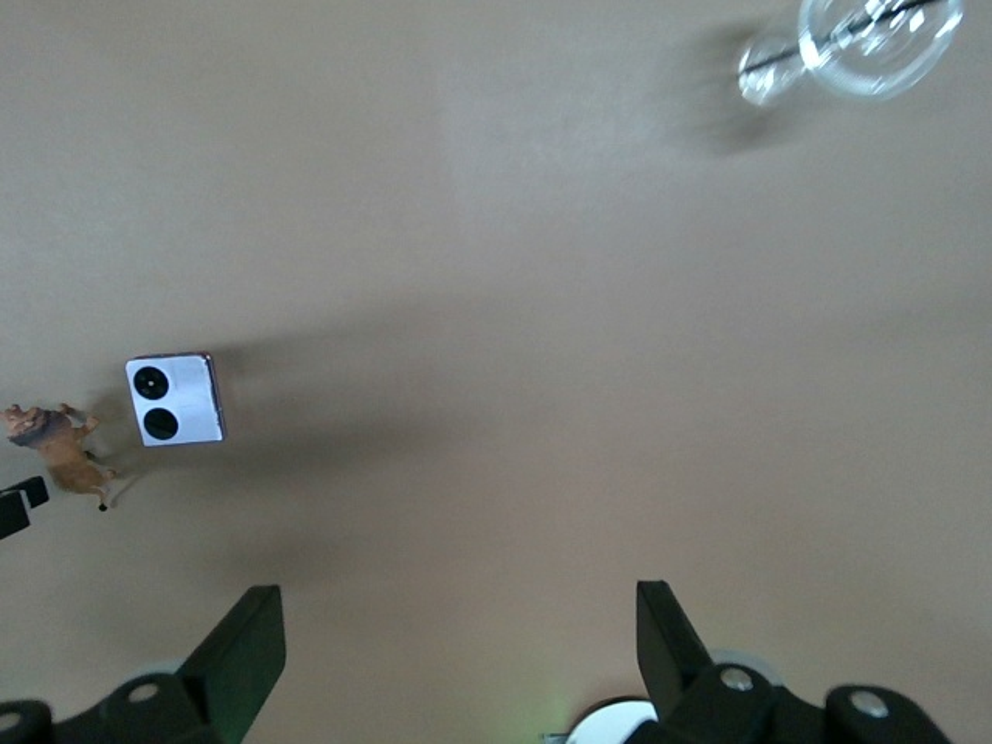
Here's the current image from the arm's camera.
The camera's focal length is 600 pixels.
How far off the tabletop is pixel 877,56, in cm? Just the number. 13.7
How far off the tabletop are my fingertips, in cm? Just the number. 40.6
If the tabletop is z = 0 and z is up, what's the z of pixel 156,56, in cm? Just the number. 0.0
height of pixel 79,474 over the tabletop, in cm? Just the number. 3.1
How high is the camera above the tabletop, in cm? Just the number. 54.9
